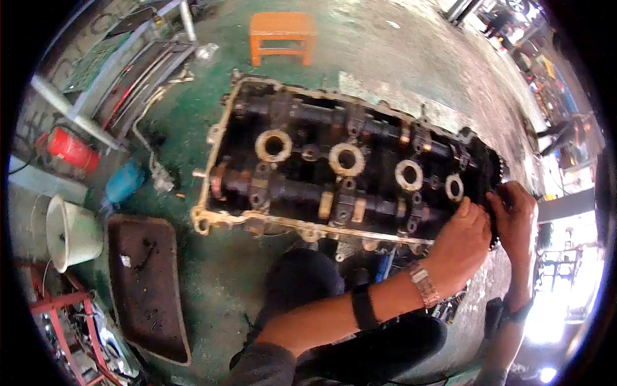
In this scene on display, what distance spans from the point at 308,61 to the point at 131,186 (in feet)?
3.58

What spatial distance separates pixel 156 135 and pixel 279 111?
0.80 metres

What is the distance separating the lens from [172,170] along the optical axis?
0.67m

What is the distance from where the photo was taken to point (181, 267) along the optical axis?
642 millimetres

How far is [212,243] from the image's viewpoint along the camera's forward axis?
654 millimetres

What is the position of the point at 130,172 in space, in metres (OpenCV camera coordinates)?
(-0.783, -0.108, 0.591)

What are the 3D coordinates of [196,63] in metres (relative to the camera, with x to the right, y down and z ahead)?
(-0.579, -0.689, 0.716)

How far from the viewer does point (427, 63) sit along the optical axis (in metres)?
1.02

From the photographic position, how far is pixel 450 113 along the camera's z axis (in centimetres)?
93.4

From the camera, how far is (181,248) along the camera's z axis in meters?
0.65

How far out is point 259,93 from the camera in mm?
227

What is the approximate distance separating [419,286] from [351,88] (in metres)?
0.94

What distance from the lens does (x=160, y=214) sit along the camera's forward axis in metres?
0.62

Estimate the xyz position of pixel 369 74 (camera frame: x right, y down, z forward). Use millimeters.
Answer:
(335, -677, 901)

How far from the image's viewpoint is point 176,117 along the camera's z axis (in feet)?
2.31

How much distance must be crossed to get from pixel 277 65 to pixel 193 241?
2.901ft
